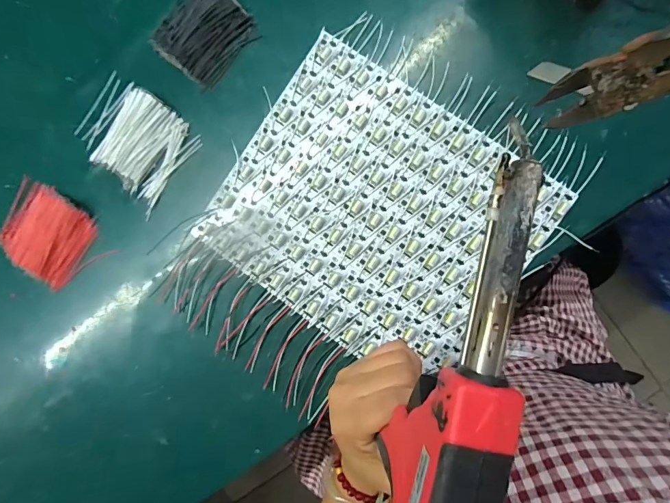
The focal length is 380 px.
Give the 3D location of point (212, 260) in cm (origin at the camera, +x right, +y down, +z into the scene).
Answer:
(-12.5, 0.9, 40.1)

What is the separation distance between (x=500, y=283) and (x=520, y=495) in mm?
148

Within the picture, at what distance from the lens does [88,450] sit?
0.43m

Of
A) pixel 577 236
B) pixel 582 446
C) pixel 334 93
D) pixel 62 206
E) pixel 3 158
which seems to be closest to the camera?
pixel 582 446

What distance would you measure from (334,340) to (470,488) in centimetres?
25.2

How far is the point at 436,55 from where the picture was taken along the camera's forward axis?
1.167 ft

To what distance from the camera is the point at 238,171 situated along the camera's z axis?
39.5 centimetres

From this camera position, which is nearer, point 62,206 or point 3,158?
point 62,206

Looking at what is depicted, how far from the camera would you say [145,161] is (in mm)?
410

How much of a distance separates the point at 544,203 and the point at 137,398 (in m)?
0.47

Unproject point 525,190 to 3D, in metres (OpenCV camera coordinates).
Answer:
(0.074, -0.024, 0.142)

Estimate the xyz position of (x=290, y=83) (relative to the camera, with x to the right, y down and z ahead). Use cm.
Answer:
(-4.3, -16.8, 38.5)

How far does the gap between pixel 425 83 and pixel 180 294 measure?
32.8 cm

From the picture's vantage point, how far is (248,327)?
0.40 meters

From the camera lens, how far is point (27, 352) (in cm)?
45.6

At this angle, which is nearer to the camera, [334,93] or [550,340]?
[334,93]

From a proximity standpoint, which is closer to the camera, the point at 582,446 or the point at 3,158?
the point at 582,446

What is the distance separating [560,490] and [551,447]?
2.4 cm

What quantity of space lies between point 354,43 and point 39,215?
0.37 metres

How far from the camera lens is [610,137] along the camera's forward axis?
328 millimetres

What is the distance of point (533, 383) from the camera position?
1.058ft

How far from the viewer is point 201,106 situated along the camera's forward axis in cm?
40.3

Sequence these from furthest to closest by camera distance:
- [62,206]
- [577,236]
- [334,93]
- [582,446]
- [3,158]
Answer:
[3,158]
[62,206]
[334,93]
[577,236]
[582,446]
